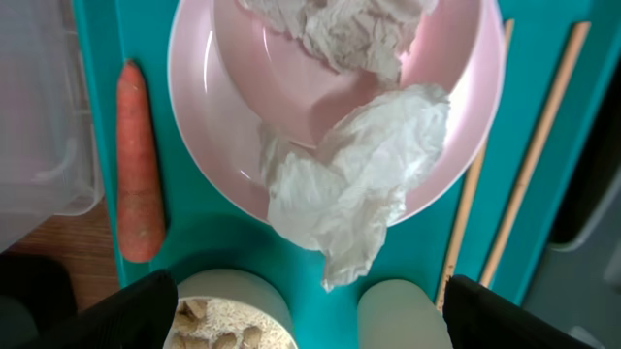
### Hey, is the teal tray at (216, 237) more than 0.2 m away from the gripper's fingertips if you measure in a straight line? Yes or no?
no

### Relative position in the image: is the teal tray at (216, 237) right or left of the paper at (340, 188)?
left

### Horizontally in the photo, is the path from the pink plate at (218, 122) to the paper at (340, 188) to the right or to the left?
right

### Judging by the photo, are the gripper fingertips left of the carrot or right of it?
right

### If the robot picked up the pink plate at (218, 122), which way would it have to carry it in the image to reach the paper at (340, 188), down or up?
down

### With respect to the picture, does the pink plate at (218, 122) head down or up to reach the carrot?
down

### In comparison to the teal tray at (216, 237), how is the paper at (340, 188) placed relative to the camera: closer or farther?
closer

